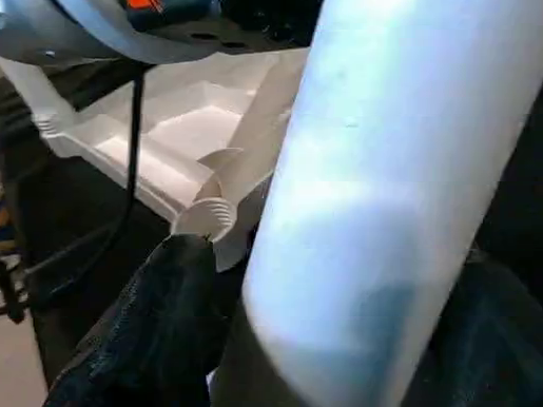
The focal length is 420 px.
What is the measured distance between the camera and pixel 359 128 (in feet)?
0.21

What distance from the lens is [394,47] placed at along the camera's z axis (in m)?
0.06

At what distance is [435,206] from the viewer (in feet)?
0.21

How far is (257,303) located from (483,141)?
0.05 metres

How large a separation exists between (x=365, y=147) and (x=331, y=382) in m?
0.04

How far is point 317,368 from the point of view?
7.1 cm

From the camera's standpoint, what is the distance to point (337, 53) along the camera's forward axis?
0.07 m

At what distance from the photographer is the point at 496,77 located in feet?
0.20

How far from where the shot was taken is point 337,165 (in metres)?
0.07

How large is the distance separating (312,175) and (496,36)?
0.110ft

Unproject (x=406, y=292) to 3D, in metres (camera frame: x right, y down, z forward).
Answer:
(0.023, 0.015, 0.068)

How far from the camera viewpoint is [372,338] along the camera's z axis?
69 millimetres

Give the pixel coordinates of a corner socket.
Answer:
(210, 216)

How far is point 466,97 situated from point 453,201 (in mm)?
16

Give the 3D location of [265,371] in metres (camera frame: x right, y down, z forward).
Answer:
(-0.001, 0.031, 0.074)
